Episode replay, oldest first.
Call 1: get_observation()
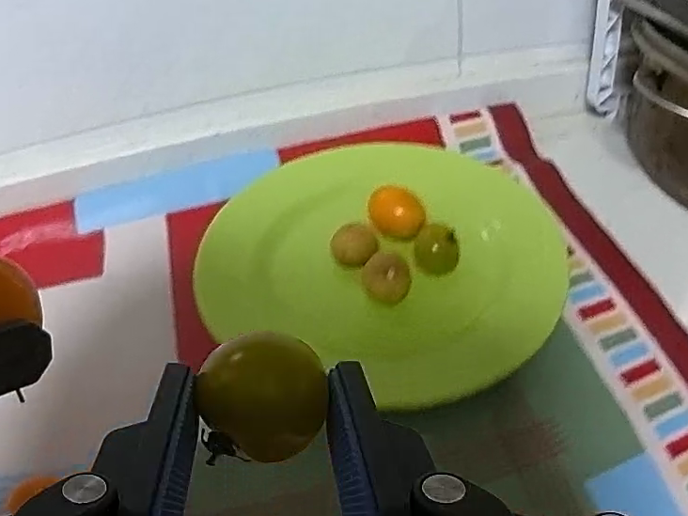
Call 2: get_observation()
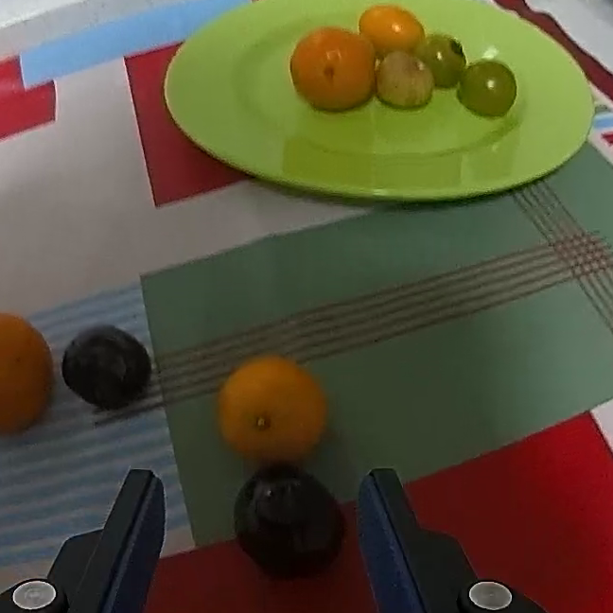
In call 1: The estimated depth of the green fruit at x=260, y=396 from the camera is 0.11 m.
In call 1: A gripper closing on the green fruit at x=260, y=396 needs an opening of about 0.03 m.
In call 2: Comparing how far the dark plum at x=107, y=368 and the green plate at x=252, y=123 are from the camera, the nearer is the dark plum.
